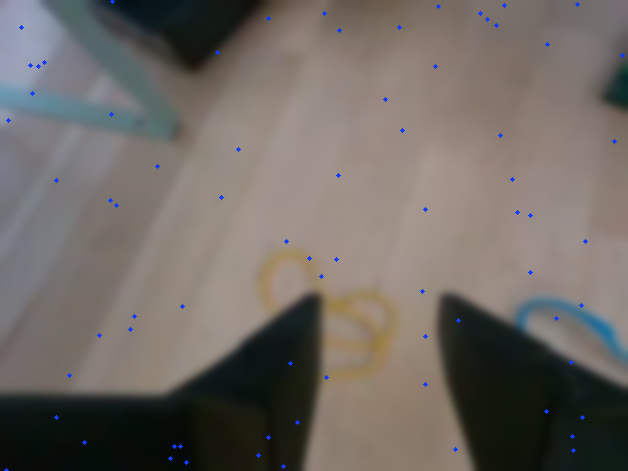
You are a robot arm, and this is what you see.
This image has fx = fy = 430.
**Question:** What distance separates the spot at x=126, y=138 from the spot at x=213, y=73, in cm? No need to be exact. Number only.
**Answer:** 7

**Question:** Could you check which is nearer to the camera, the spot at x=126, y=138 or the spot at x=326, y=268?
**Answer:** spot at x=326, y=268

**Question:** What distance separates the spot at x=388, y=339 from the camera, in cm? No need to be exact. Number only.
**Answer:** 21

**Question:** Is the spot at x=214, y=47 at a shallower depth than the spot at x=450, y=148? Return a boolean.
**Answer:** False

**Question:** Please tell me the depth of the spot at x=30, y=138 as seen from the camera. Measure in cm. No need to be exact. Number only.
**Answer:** 30

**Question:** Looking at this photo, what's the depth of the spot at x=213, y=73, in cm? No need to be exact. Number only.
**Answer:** 29

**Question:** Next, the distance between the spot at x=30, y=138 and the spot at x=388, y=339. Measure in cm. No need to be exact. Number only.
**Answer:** 27

